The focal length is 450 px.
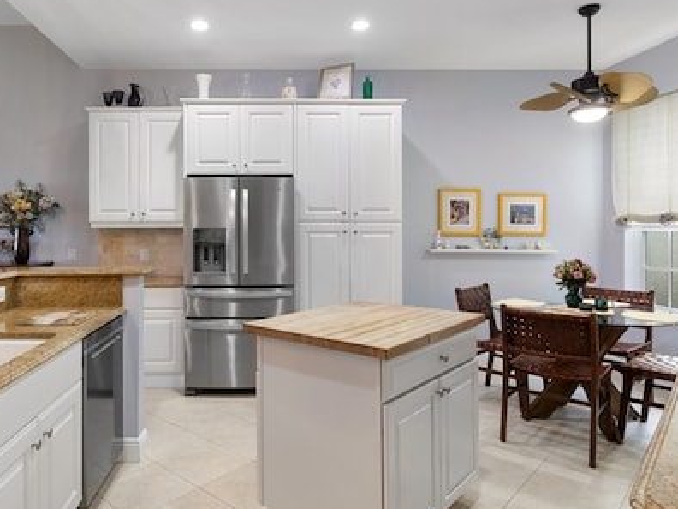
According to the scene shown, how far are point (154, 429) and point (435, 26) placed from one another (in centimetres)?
363

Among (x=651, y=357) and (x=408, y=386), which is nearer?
(x=408, y=386)

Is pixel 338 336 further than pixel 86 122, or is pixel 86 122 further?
pixel 86 122

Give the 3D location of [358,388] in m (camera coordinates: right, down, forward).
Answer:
(0.05, 0.48, 1.71)

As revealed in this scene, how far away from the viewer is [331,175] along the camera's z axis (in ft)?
12.9

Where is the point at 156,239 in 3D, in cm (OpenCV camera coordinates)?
(-182, -15, 420)

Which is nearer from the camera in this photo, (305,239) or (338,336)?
(338,336)

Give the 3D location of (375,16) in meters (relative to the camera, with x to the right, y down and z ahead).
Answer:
(0.25, -1.76, 3.32)

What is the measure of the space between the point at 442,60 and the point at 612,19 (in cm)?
127

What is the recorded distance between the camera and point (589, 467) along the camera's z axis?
113 inches

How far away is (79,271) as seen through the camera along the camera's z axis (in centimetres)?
247

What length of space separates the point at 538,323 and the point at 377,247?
1408mm

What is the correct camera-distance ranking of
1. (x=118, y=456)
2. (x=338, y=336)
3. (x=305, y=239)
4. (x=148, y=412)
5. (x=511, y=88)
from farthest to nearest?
(x=511, y=88)
(x=305, y=239)
(x=148, y=412)
(x=118, y=456)
(x=338, y=336)

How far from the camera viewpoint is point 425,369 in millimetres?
1920

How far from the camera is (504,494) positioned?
2536mm

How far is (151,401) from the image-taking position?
3.46m

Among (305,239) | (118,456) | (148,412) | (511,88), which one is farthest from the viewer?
(511,88)

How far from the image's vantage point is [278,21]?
129 inches

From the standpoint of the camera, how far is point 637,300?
3.88 m

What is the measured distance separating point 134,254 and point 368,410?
3305mm

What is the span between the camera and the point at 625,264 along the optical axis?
467 cm

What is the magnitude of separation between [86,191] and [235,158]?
5.47 ft

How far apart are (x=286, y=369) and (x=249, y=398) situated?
201cm
